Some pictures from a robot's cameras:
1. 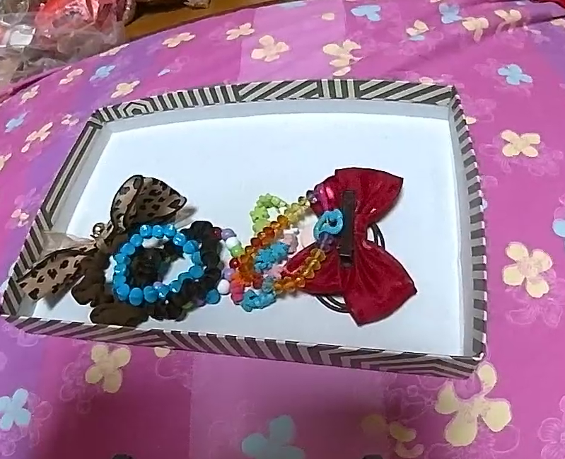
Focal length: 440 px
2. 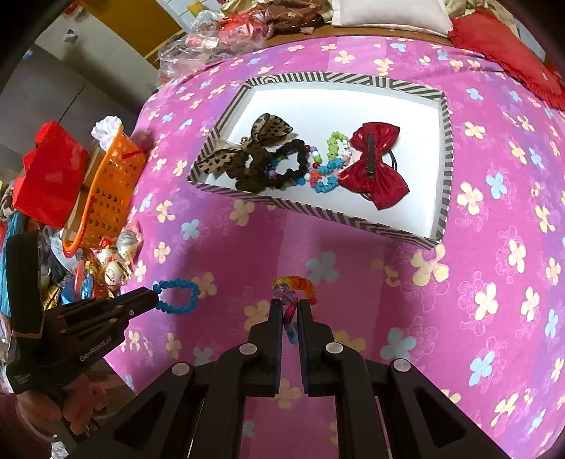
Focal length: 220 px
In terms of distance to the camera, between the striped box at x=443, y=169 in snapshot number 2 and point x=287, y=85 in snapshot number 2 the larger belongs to point x=287, y=85 in snapshot number 2.
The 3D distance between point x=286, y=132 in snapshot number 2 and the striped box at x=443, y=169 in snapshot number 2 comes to twenty centimetres.
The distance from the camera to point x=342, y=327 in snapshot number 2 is twenty-one centimetres.
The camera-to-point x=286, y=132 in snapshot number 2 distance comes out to twenty-six centimetres.
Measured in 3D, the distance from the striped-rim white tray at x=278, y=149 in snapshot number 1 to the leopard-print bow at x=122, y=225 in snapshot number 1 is fourteen centimetres.
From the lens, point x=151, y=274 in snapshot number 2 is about thirty-three centimetres away.
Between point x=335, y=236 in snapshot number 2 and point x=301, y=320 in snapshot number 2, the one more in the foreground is point x=301, y=320 in snapshot number 2.
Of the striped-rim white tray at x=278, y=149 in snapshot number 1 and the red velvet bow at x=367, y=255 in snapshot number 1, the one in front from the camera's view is the red velvet bow.
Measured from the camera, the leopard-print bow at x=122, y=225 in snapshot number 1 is thirty centimetres away.
